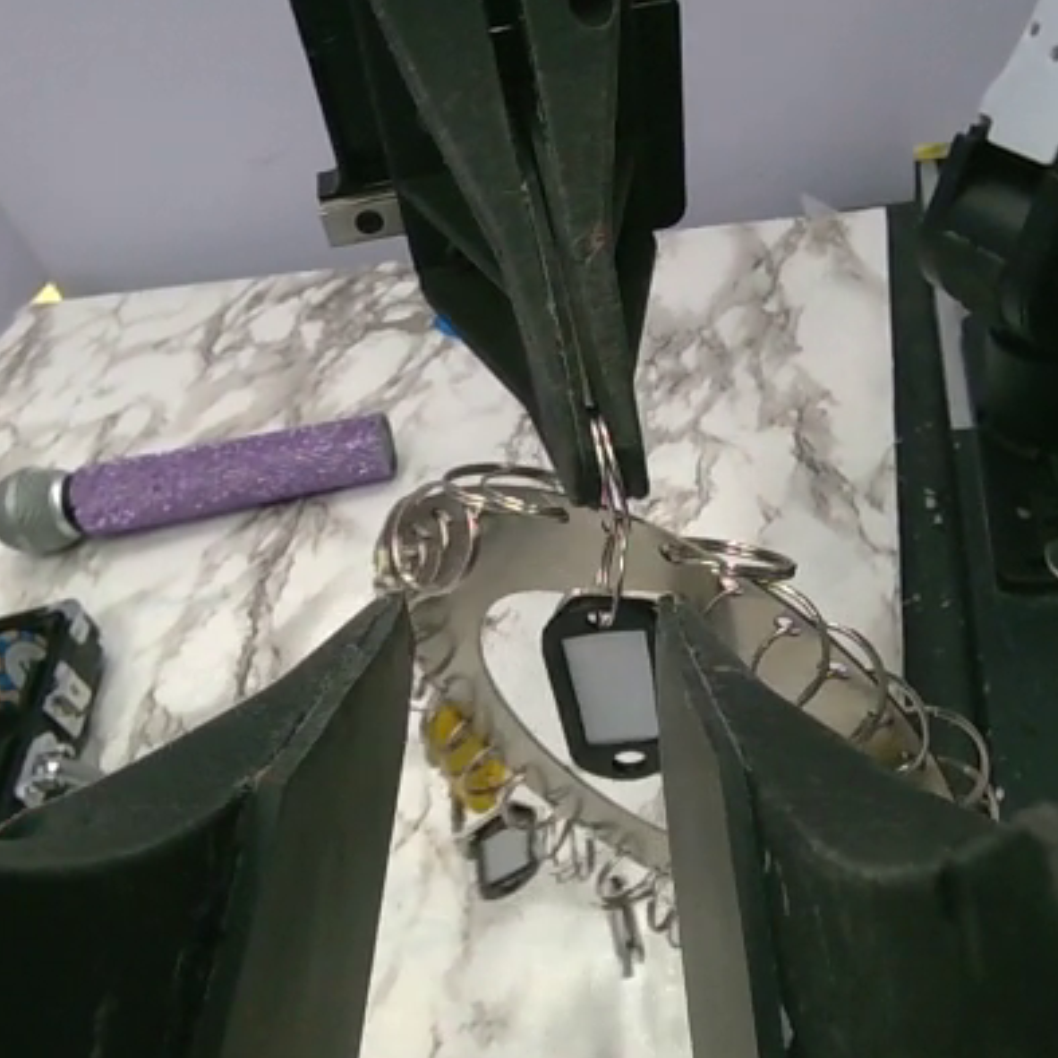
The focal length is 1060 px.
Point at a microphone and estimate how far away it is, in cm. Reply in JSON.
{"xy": [41, 511], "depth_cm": 59.2}
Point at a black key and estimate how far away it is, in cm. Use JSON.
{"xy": [597, 648], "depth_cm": 18.6}
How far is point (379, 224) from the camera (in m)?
0.227
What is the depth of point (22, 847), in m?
0.061
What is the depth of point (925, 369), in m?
0.569
